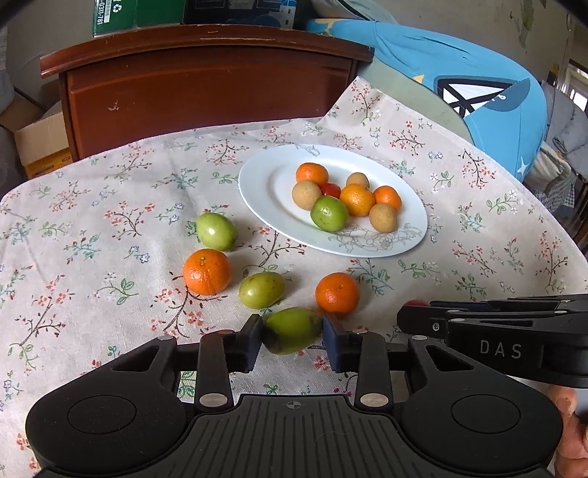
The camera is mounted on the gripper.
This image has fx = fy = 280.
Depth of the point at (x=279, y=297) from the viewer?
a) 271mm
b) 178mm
b) 178mm
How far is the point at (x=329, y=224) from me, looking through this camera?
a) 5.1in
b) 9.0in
b) 9.0in
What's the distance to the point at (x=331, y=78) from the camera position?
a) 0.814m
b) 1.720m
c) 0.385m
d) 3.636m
c) 0.385m
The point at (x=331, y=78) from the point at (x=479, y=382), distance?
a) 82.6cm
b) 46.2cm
b) 46.2cm
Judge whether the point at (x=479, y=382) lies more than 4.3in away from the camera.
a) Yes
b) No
b) No
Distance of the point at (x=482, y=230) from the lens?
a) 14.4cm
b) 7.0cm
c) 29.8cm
c) 29.8cm
